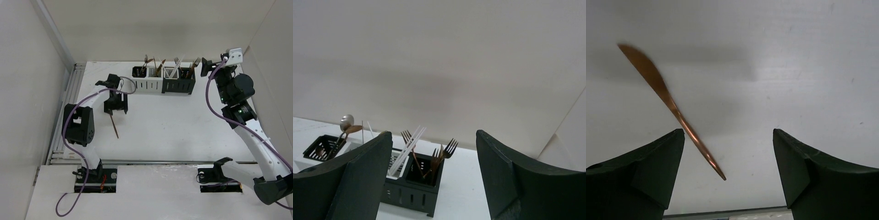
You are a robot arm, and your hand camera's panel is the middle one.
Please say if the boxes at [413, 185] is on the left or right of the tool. left
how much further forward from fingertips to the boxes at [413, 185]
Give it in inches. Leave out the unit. 2.4
